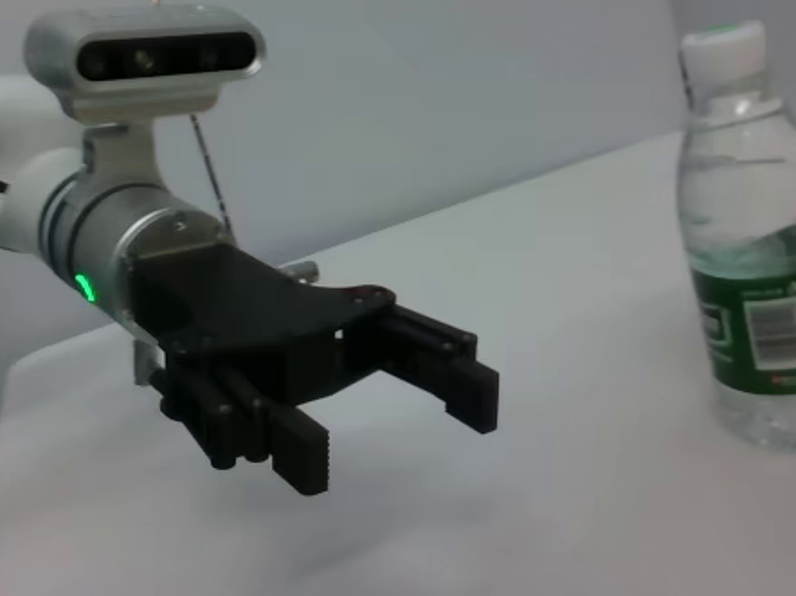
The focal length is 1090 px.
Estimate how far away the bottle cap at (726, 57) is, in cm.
42.4
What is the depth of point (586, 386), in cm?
56.3
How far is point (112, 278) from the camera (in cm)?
44.9
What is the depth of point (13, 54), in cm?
83.5
